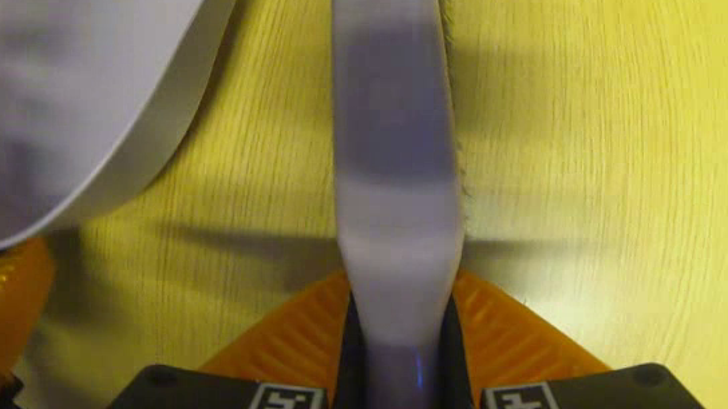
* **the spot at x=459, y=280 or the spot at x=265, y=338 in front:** The spot at x=265, y=338
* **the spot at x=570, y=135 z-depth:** 15 cm
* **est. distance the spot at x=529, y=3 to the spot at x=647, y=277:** 14 cm
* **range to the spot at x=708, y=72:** 14 cm
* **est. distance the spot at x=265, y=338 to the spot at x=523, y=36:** 16 cm
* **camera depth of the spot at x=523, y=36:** 15 cm
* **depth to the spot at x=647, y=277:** 15 cm
